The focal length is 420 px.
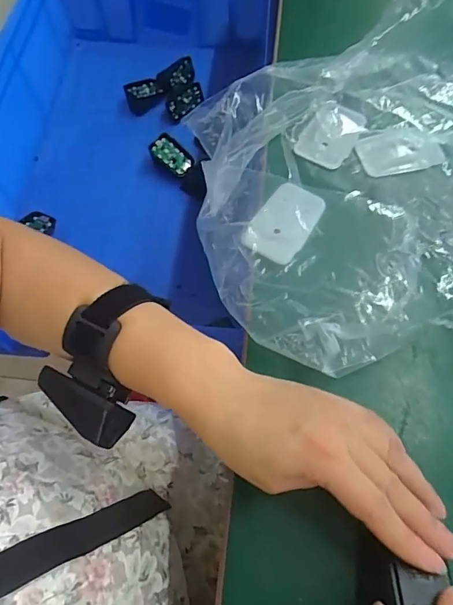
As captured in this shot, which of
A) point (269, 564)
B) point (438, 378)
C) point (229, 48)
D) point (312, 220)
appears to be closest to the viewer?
point (269, 564)

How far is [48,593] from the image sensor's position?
0.846 feet

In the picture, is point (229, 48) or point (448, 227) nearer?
point (448, 227)

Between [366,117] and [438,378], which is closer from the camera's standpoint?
[438,378]

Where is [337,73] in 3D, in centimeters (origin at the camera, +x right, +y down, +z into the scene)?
(8.7, -18.0, 33.4)

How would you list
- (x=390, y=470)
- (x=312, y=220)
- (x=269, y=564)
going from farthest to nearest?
(x=312, y=220), (x=269, y=564), (x=390, y=470)

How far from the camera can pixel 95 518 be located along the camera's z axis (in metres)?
0.31

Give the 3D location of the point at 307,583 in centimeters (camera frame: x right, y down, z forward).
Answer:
(4.8, 16.8, 25.4)

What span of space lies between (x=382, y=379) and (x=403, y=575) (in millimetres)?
124

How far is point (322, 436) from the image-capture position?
221mm

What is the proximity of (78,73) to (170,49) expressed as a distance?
0.17 m

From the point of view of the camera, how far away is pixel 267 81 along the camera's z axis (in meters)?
0.37

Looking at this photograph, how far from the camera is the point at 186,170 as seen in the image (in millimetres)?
643

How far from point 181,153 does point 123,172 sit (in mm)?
99

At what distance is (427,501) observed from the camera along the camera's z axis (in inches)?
9.53

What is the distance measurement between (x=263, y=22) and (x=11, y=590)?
79.8 cm

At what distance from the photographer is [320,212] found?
1.100 feet

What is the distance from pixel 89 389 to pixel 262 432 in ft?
0.39

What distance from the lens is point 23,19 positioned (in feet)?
2.05

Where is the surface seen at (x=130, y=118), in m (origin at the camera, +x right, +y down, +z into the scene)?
(-0.154, -0.295, 0.683)

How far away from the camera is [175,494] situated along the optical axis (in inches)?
15.14

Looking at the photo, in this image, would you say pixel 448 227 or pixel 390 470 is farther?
pixel 448 227

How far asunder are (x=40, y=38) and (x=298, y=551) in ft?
2.54
